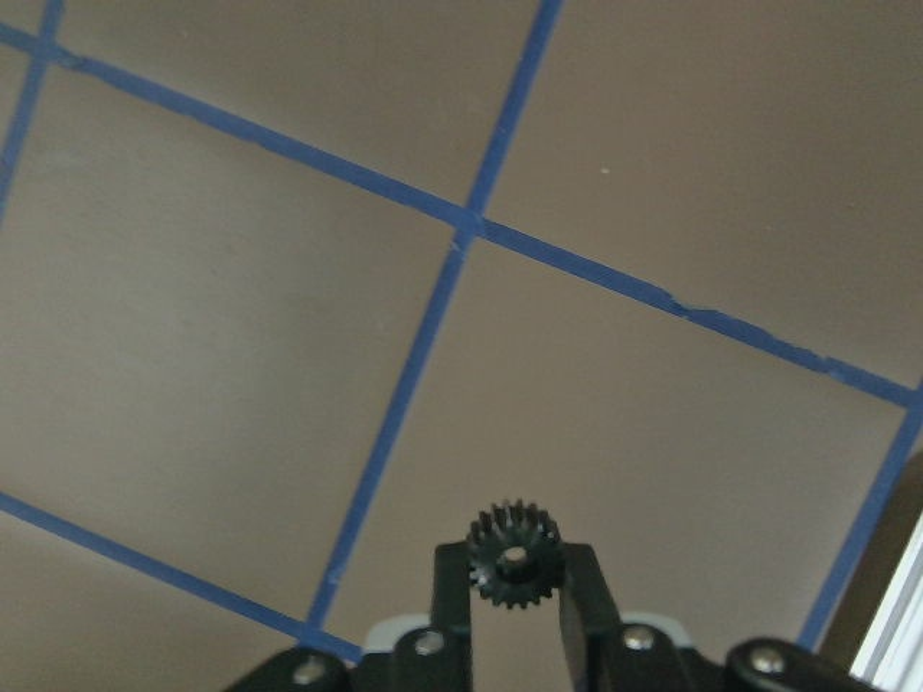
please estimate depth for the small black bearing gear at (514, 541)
146 millimetres

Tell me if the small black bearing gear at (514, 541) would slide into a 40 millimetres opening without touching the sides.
yes

